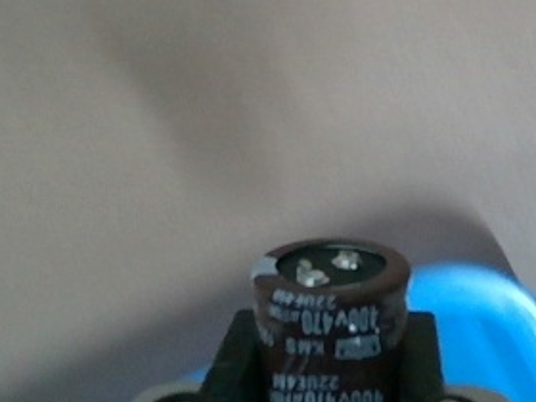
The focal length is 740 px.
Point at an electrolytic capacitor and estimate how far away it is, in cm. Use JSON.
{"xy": [328, 297], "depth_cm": 12.6}
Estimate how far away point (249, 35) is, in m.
0.244
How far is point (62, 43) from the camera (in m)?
0.241
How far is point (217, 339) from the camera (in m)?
0.268
